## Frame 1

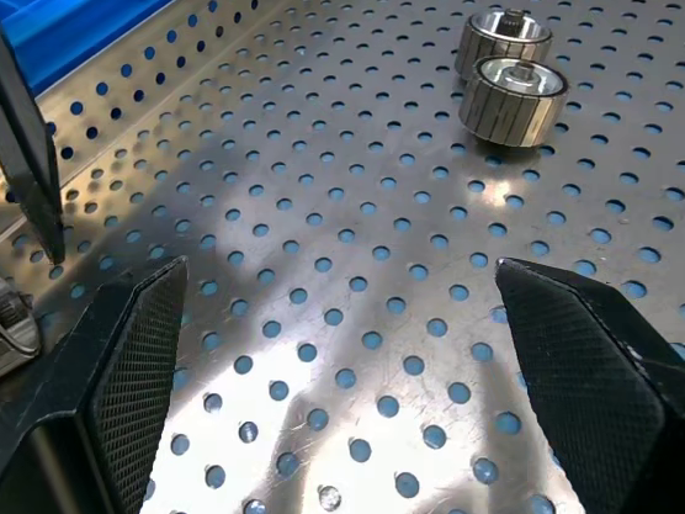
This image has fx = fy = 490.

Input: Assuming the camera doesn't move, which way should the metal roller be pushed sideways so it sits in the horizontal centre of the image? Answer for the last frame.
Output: left
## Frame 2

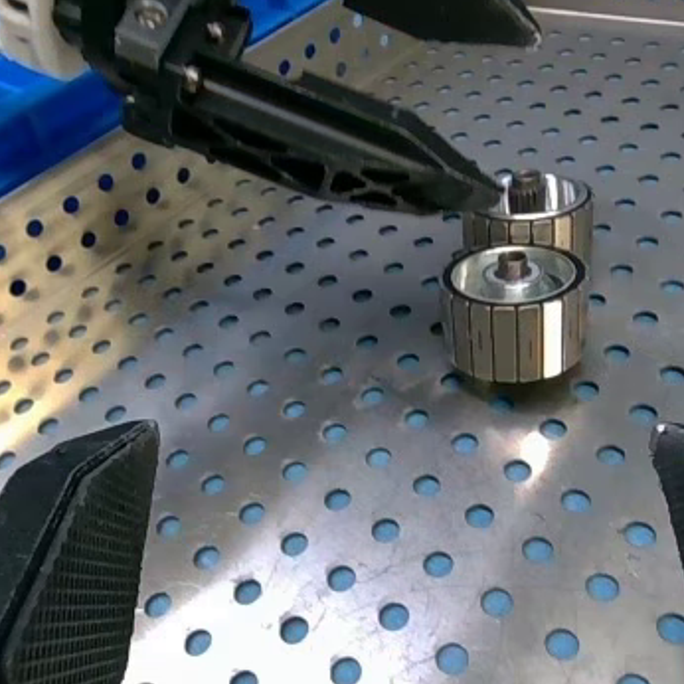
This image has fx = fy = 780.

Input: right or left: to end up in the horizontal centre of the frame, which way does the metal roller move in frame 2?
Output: left
